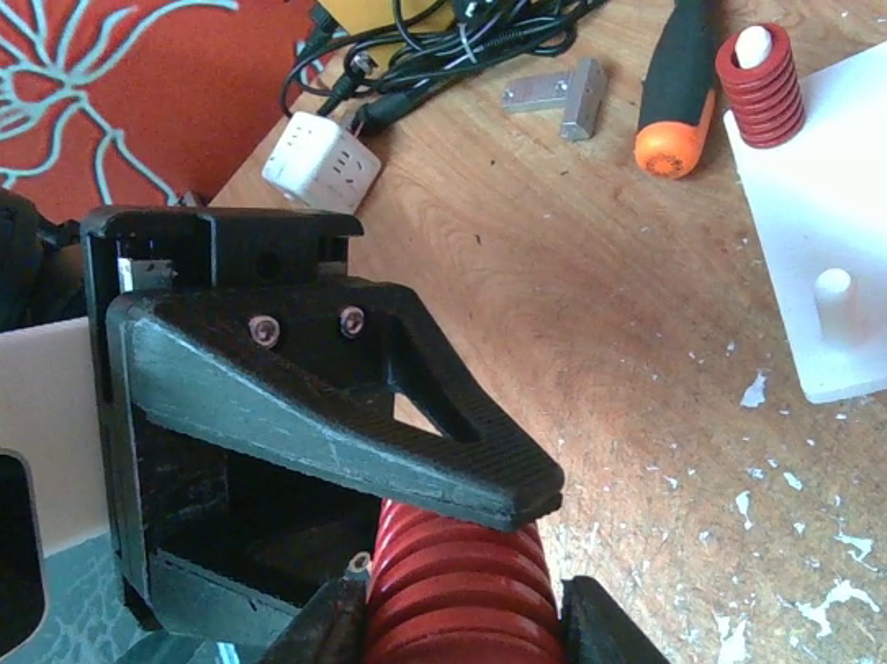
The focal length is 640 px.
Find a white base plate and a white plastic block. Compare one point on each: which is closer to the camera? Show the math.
White base plate: pixel (876, 195), depth ≈ 27.6 cm
White plastic block: pixel (319, 164), depth ≈ 44.4 cm
Compare the depths: 27.6 < 44.4
Closer to the camera: white base plate
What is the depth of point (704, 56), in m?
0.328
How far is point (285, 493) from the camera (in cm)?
15.9
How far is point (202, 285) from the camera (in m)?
0.137
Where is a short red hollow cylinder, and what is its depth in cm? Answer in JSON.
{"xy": [763, 94], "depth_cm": 27.7}
